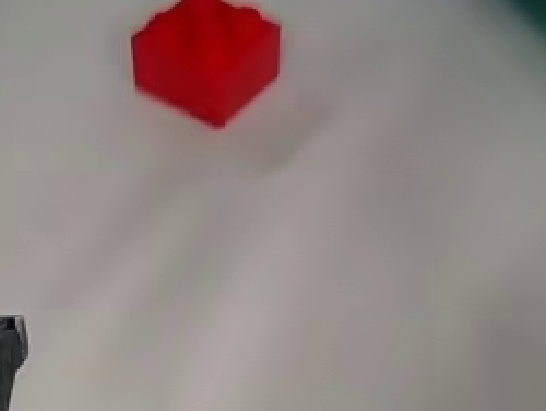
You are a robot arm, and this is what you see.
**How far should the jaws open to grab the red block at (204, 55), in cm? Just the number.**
4.0

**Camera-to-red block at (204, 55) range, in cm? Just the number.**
24.7

